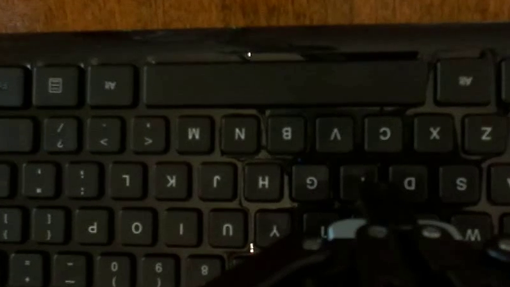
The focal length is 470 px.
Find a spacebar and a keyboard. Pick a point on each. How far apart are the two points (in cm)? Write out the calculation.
Spacebar: pixel (380, 81), depth ≈ 18.1 cm
Keyboard: pixel (104, 160), depth ≈ 19.6 cm
Offset in the image plane ≈ 11.6 cm
Depth offset = 19.6 − 18.1 = 1.5 cm
Straight-line distance = √(offset in the image plane² + depth offset²) = √(11.6² + 1.5²) = 11.7 cm
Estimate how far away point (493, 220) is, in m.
0.179
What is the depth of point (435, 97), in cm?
18.0
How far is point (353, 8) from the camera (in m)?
0.196
